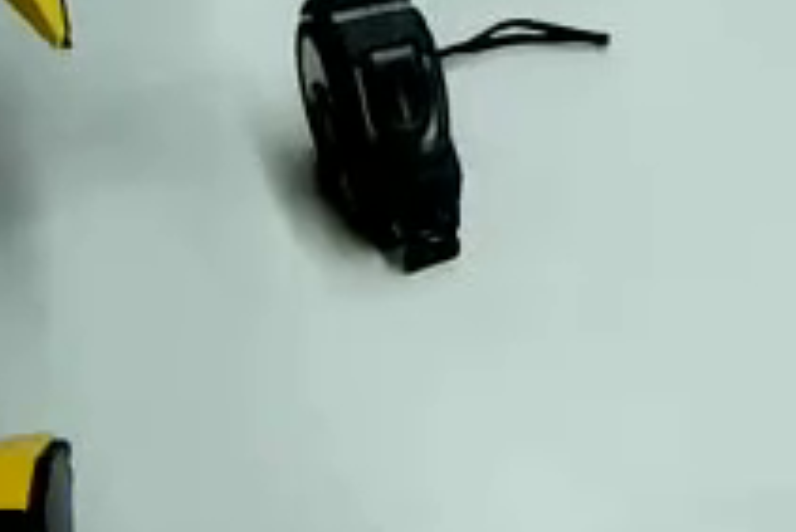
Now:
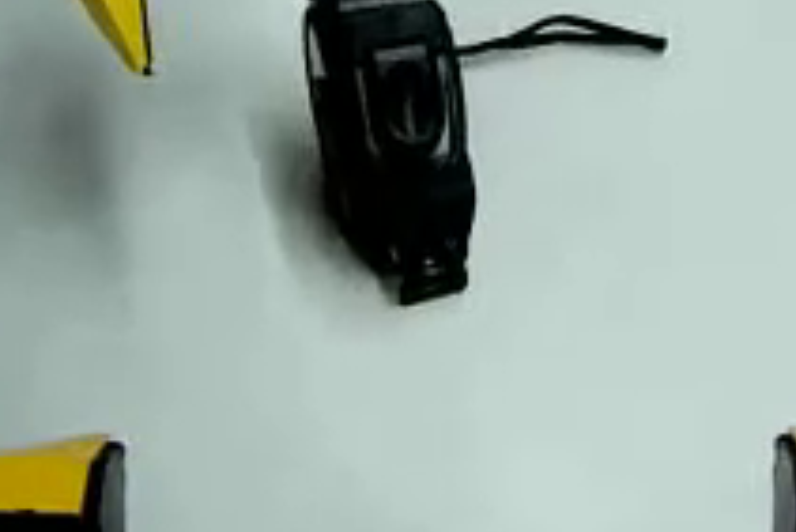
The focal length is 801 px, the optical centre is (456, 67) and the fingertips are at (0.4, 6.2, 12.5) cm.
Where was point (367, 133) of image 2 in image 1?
[366, 121]
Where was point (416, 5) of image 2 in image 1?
[401, 13]
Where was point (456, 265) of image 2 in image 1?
[452, 235]
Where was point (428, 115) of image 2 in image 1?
[418, 104]
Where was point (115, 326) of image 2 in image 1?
[130, 327]
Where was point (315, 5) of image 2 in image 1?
[309, 19]
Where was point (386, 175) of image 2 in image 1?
[381, 158]
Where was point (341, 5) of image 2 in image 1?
[334, 17]
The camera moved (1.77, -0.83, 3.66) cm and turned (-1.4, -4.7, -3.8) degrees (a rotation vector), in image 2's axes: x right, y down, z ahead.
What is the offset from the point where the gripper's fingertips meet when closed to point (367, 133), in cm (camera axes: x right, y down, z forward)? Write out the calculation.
In image 1: (366, 121)
Lens distortion: small
With the camera's turn undone = (366, 121) rotated by (1.4, 4.7, 3.8) degrees = (429, 97)
Disparity in x = 429 - 367 = 62 px
Pixels from centre = 429 - 456 = -27 px
Depth = (focal length · move right - pixels from centre · move ahead) / disparity = (801 · 1.77 - (-27) · 3.66) / 62 = (1417.77 - (-98.82)) / 62 = 1516.59 / 62 = 24.5 cm
Right of the camera = (x - centre x) · depth / focal length = (367 - 456) · 24.5 / 801 = -2.7 cm
Down from the camera = (y - centre y) · depth / focal length = (133 - 67) · 24.5 / 801 = 2.0 cm
Offset = (right, down, depth) - fingertips = (-2.7, 2.0, 24.5) - (0.4, 6.2, 12.5) = (-3.1, -4.2, 12.0) cm
If I closed now, would that point be between the fingertips? no
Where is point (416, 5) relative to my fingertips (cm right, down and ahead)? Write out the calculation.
In image 1: (401, 13)
Lens distortion: small
With the camera's turn undone = (401, 13) rotated by (1.4, 4.7, 3.8) degrees = (471, -8)
Disparity in x = 471 - 416 = 55 px
Pixels from centre = 471 - 456 = 15 px
Depth = (focal length · move right - pixels from centre · move ahead) / disparity = (801 · 1.77 - 15 · 3.66) / 55 = (1417.77 - 54.9) / 55 = 1362.87 / 55 = 24.8 cm
Right of the camera = (x - centre x) · depth / focal length = (416 - 456) · 24.8 / 801 = -1.2 cm
Down from the camera = (y - centre y) · depth / focal length = (5 - 67) · 24.8 / 801 = -1.9 cm
Offset = (right, down, depth) - fingertips = (-1.2, -1.9, 24.8) - (0.4, 6.2, 12.5) = (-1.6, -8.1, 12.3) cm
If I closed now, would that point be between the fingertips? no
